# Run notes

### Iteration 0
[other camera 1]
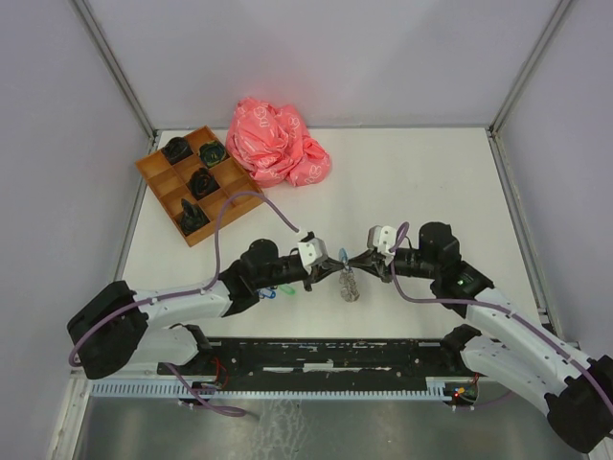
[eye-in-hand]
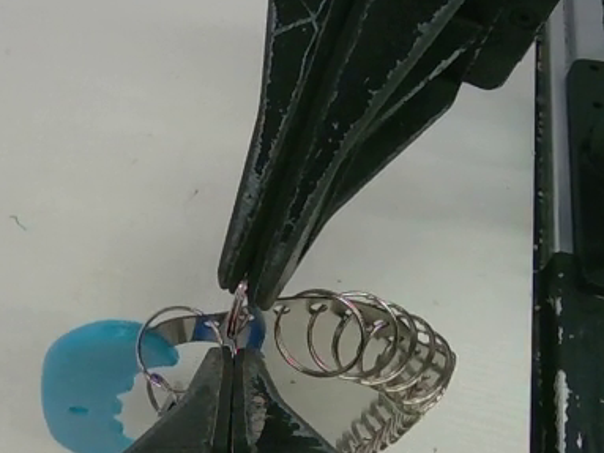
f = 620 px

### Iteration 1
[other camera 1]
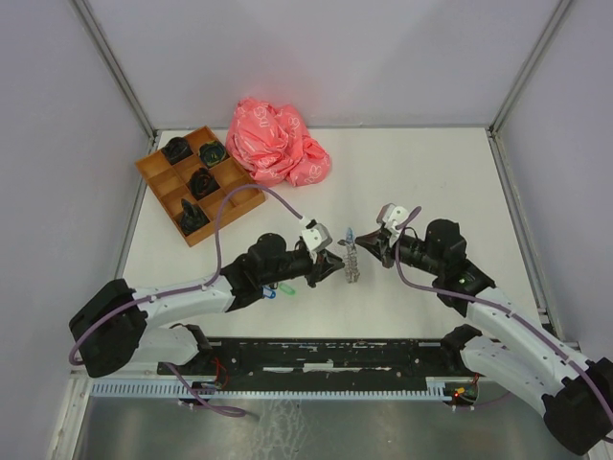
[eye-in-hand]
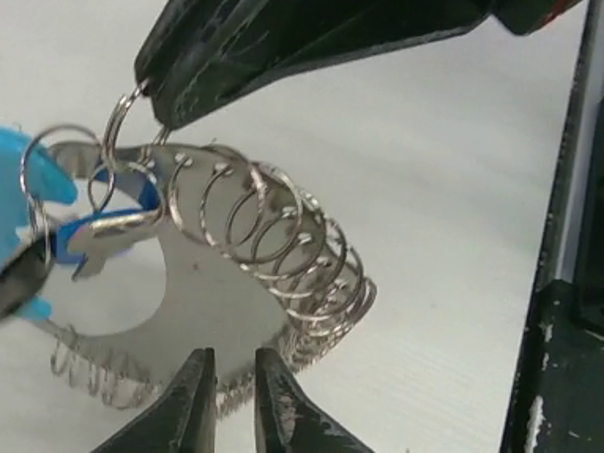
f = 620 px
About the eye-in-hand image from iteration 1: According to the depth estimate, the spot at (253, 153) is 37.4 cm from the camera.
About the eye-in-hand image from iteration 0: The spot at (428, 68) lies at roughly 14.2 cm from the camera.
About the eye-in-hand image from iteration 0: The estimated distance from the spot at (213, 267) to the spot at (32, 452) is 13.8 cm.
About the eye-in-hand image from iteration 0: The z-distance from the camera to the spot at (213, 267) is 35.3 cm.
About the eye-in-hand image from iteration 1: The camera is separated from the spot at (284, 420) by 9.6 cm.
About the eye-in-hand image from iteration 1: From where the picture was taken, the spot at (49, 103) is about 36.1 cm away.
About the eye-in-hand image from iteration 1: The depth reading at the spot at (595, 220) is 39.2 cm.
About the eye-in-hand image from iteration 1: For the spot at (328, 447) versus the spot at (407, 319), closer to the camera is the spot at (328, 447).
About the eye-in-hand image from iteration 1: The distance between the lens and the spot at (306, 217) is 14.0 cm.
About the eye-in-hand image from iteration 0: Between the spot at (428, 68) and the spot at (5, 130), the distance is 36.2 cm.
